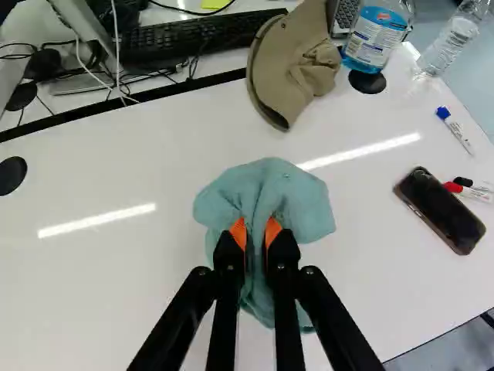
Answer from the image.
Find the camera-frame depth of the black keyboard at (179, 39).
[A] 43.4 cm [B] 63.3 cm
[A] 43.4 cm
